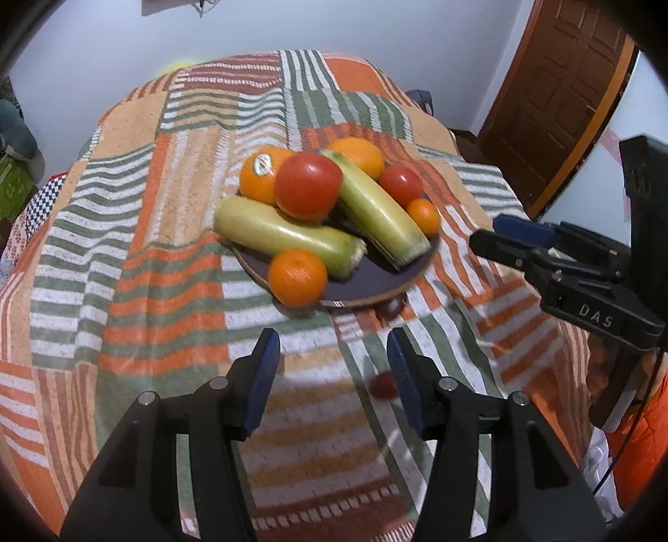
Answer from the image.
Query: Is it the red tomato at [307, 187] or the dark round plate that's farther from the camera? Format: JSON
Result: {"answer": "dark round plate"}
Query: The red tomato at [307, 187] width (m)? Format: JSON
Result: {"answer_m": 0.044}
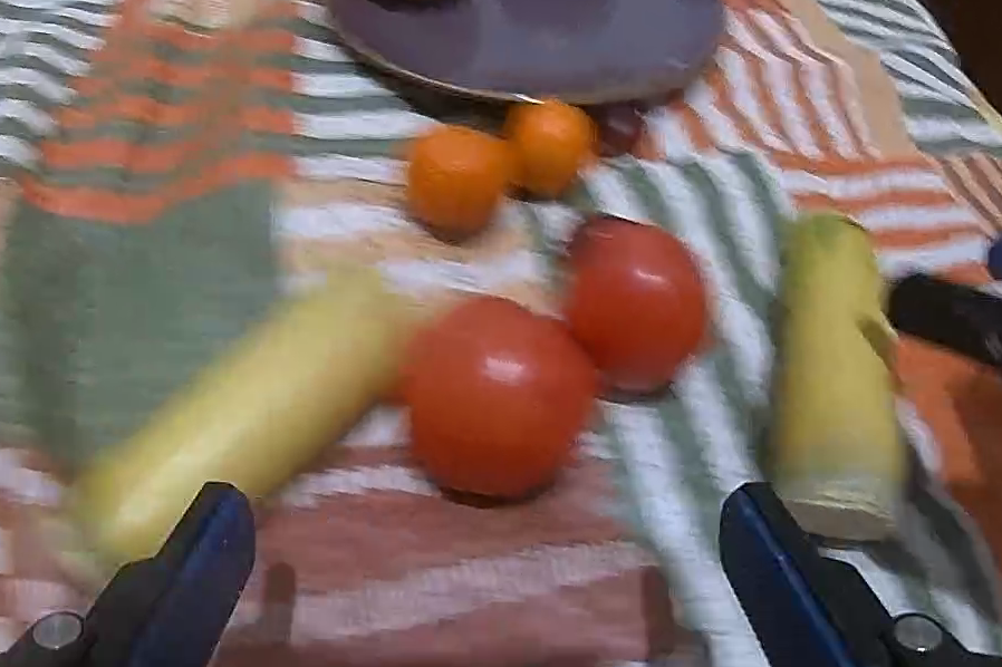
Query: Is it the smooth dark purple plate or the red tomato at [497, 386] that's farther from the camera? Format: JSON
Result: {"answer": "smooth dark purple plate"}
